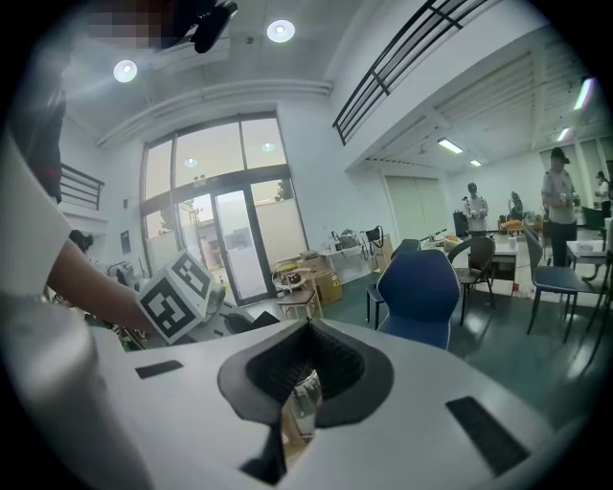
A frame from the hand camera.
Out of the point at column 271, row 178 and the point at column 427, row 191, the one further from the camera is the point at column 427, row 191.
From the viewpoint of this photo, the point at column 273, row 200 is 3.29 meters away.
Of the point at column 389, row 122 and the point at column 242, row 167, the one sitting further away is the point at column 242, row 167.
